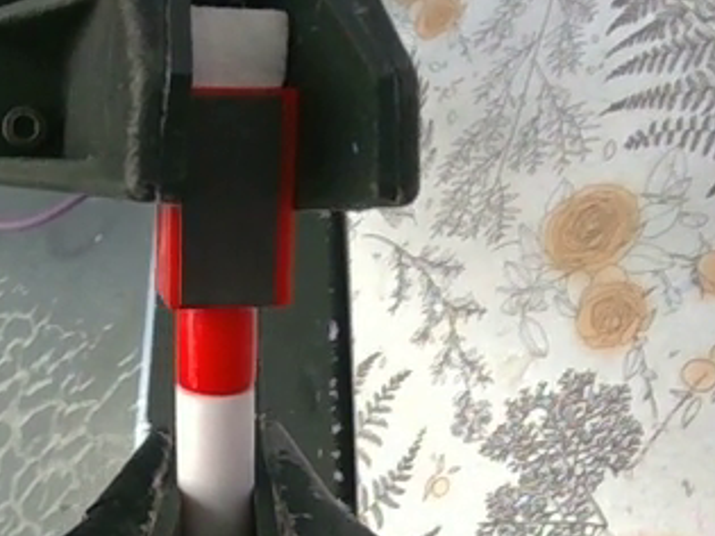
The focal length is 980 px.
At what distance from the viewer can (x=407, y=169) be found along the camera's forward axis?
9.6 cm

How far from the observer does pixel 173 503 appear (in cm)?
10.6

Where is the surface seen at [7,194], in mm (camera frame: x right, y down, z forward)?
(-274, -58, 742)

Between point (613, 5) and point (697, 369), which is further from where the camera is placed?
point (613, 5)

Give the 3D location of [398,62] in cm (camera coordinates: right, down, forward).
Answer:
(0.4, -1.9, 9.6)

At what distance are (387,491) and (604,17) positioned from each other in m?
0.23

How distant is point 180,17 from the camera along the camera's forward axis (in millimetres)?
94

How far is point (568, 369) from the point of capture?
14.69 inches

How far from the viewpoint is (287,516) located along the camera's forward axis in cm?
10.2

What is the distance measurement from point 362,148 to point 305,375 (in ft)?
1.18

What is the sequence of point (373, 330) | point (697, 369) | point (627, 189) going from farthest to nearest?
point (373, 330) → point (627, 189) → point (697, 369)

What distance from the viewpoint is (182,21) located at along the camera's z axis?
3.70 inches

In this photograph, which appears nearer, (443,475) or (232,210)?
(232,210)

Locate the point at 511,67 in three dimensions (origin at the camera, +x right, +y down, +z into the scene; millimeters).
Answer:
(69, -92, 471)

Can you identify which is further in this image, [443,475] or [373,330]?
[373,330]

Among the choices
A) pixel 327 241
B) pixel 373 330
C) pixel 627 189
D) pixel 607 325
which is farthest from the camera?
pixel 327 241

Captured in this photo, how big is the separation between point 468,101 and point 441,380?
0.478 ft

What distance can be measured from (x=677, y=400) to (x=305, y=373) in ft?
0.56

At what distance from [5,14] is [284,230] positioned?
0.06 metres

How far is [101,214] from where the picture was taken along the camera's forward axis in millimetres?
632

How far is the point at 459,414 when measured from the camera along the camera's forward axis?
1.283 ft

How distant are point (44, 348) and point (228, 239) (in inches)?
20.92

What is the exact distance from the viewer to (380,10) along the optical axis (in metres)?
0.10
